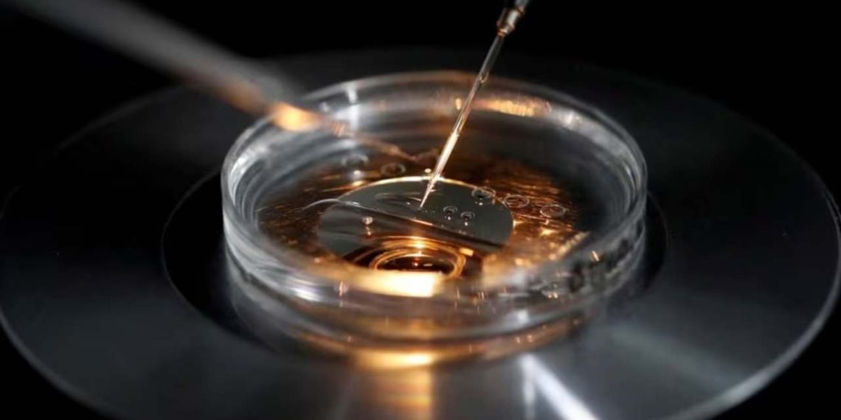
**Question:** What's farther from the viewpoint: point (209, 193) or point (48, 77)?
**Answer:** point (48, 77)

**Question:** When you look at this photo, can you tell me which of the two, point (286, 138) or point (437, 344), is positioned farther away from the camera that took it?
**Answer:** point (286, 138)

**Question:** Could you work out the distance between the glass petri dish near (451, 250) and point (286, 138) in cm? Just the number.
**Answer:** 3.7

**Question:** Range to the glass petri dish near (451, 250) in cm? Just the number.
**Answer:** 22.1

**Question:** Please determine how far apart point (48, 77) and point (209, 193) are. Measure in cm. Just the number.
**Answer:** 5.6

